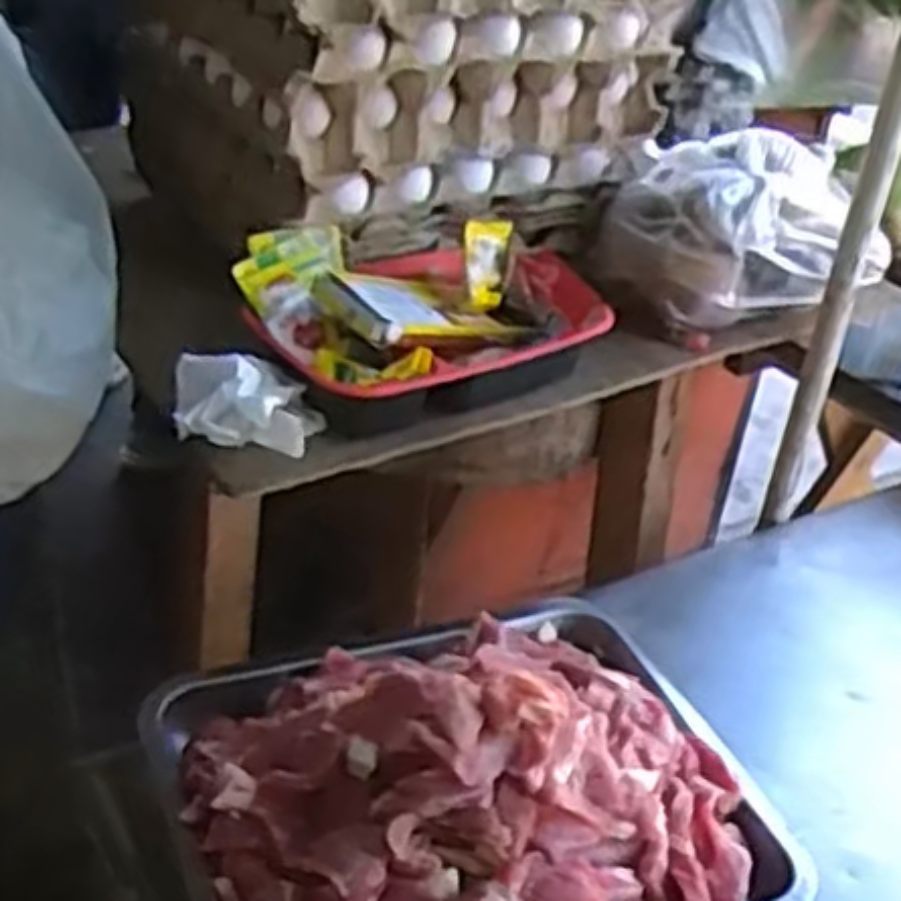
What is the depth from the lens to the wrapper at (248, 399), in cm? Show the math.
Opposite edges: (175, 400), (324, 424)
True size across the view ≈ 8.6 cm
Size in pixels = √((324 − 175)² + (424 − 400)²) = 151 px
Focal length ≈ 1270 px
Distance = focal length × true size / size in pixels = 1270 × 8.6 / 151 = 72.3 cm
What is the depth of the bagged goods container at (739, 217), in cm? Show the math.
Opposite edges: (598, 226), (845, 224)
True size across the view ≈ 17.2 cm
Size in pixels = √((845 − 598)² + (226 − 224)²) = 247 px
Distance = focal length × true size / size in pixels = 1270 × 17.2 / 247 = 88.4 cm
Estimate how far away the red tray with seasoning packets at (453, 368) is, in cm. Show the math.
Opposite edges: (231, 274), (615, 313)
True size across the view ≈ 24.4 cm
Size in pixels = √((615 − 231)² + (313 − 274)²) = 386 px
Distance = focal length × true size / size in pixels = 1270 × 24.4 / 386 = 80.3 cm
